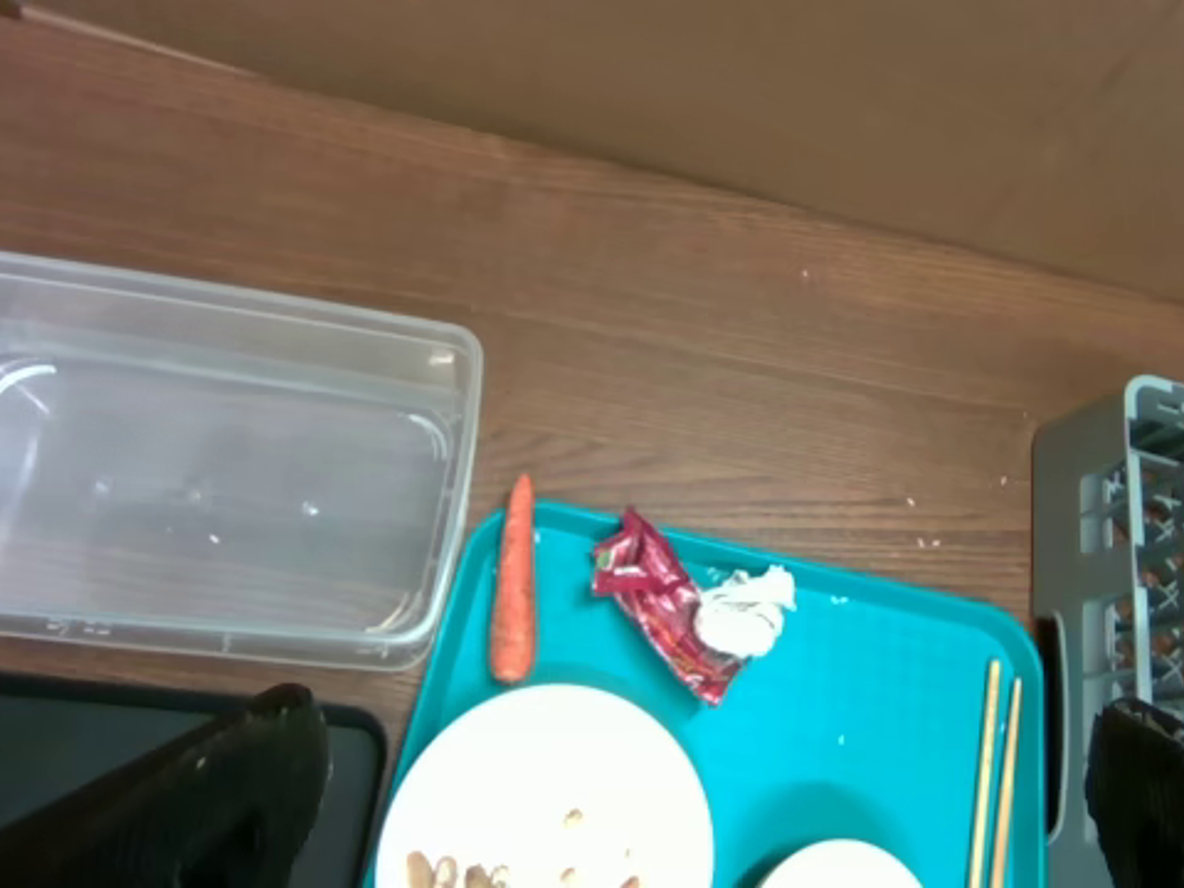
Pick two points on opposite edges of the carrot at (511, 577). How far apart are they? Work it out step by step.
True size ≈ 11.7 cm
Edges: (511, 492), (511, 682)
Size in pixels = 682 - 492 = 190 px
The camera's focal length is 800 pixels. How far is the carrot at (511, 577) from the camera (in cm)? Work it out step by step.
Depth = focal length × true size / size in pixels = 800 × 11.7 / 190 = 49.3 cm
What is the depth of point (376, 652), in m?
0.479
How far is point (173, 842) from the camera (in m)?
0.070
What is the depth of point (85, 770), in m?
0.425
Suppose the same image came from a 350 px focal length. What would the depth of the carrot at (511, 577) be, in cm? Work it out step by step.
Depth = focal length × true size / size in pixels = 350 × 11.7 / 190 = 21.6 cm
